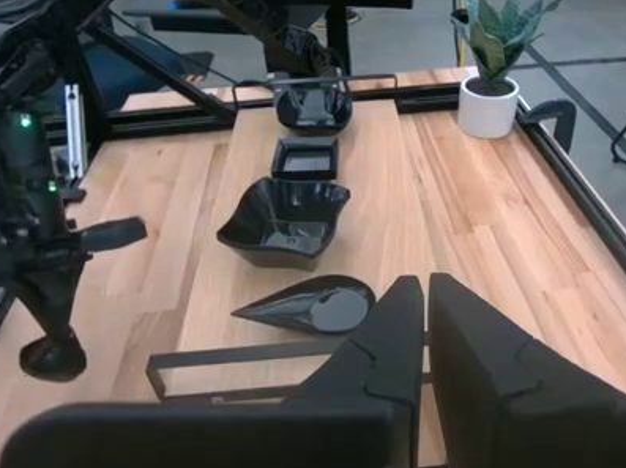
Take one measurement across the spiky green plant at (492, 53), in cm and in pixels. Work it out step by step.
Physical size ≈ 14.2 cm
Endpoints: (484, 93), (504, 4)
Apparent size = sqrt((504 - 484)^2 + (93 - 4)^2) = 91 px
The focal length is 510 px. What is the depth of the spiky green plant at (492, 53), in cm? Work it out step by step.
Depth = focal length * physical size / apparent size = 510 * 14.2 / 91 = 79.6 cm
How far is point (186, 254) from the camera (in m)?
0.650
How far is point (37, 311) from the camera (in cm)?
44.4
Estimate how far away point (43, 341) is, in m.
0.454
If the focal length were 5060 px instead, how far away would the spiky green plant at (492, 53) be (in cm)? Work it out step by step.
Depth = focal length * physical size / apparent size = 5060 * 14.2 / 91 = 789.6 cm
